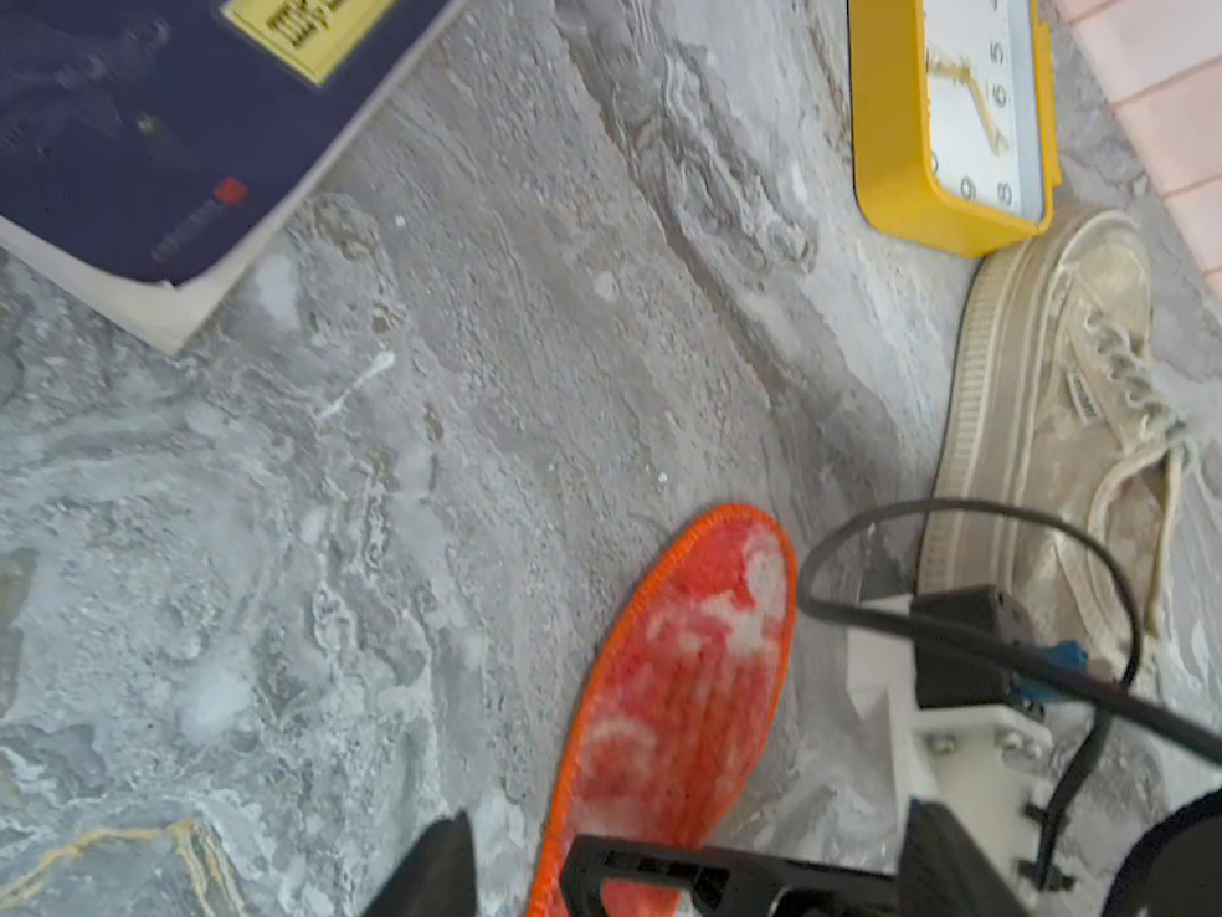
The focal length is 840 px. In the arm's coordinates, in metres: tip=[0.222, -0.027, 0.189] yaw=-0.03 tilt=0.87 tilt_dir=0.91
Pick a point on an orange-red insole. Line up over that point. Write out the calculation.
Orange-red insole: at (689, 667)
Where the gripper would land: (334, 667)
Gap right in the image: about 0.118 m
Gap up in the image: about -0.009 m
Image right, in the arm's axes = (cos(yaw), sin(yaw)) = (cos(-0.03), sin(-0.03)) = (1.000, -0.030)
Image up, in the arm's axes = (-sin(yaw), cos(yaw)) = (0.030, 1.000)
Move = gap right * image right + gap up * image up = 0.118 * (1.000, -0.030) + (-0.009) * (0.030, 1.000) = (0.118, -0.013) m
Goal = tip + move = (0.222, -0.027) + (0.118, -0.013) = (0.340, -0.040) m
Distance to move = sqrt(0.118^2 + (-0.013)^2) = 0.119 m
Lined up to begin with (within 0.02 m)? 0.119 >= 0.02, so no
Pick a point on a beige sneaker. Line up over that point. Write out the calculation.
Beige sneaker: at (1071, 439)
Where the gripper would land: (334, 667)
Gap right in the image: about 0.282 m
Gap up in the image: about 0.071 m
Image right, in the arm's axes = (cos(yaw), sin(yaw)) = (cos(-0.03), sin(-0.03)) = (1.000, -0.030)
Image up, in the arm's axes = (-sin(yaw), cos(yaw)) = (0.030, 1.000)
Move = gap right * image right + gap up * image up = 0.282 * (1.000, -0.030) + 0.071 * (0.030, 1.000) = (0.284, 0.063) m
Goal = tip + move = (0.222, -0.027) + (0.284, 0.063) = (0.506, 0.036) m
Distance to move = sqrt(0.284^2 + 0.063^2) = 0.291 m
Lined up to begin with (within 0.02 m)? 0.291 >= 0.02, so no
